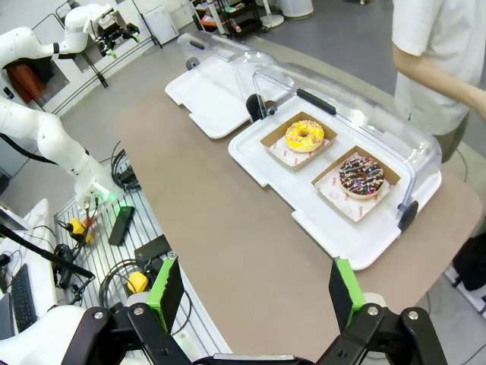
Estimate where the yellow donut is relative to the camera in 3D, returning x, y, z in m with axes x right, y up, z forward.
Answer: (0.148, 0.124, 0.646)
